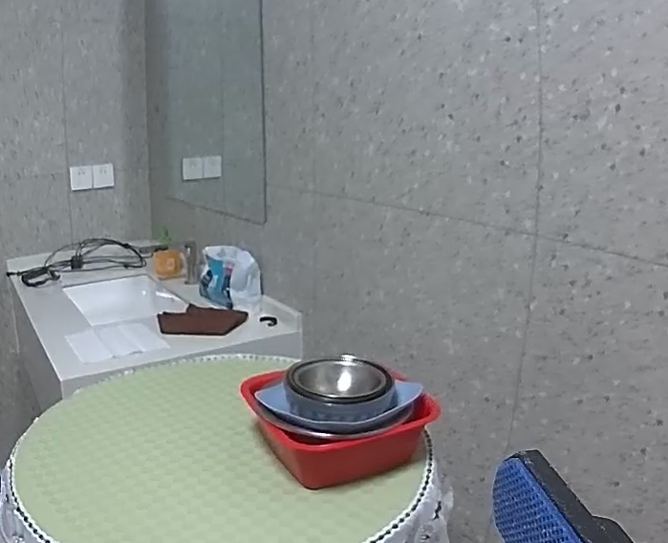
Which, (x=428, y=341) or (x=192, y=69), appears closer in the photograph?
(x=428, y=341)

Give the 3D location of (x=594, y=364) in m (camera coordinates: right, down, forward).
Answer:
(0.388, 0.133, 0.802)

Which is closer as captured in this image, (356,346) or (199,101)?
(356,346)

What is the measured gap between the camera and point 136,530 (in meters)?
0.59

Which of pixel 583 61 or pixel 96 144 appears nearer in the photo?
pixel 583 61

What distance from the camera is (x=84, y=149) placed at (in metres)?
2.07

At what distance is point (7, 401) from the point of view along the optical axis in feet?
6.78

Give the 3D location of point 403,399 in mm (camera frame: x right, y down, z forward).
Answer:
(92, 163, 745)

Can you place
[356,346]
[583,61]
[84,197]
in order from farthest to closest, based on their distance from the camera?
[84,197], [356,346], [583,61]

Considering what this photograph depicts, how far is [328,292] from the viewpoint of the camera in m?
1.35

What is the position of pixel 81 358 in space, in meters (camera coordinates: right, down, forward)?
(-0.567, 0.198, 1.240)

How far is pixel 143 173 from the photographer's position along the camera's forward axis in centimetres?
223.9

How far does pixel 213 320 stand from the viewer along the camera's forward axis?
1.47m

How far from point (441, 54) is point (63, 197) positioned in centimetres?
164.4

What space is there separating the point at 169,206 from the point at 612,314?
5.578 ft

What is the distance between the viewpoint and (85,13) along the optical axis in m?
1.96

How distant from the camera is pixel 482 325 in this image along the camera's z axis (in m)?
0.98

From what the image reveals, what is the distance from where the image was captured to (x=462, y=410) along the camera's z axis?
104.6cm

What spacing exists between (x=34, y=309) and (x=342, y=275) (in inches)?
36.22

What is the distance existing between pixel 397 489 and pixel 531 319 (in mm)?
360

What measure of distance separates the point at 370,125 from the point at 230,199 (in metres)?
0.67

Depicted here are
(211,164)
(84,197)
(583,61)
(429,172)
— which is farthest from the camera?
(84,197)

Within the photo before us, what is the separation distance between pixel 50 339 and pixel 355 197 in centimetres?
82.0
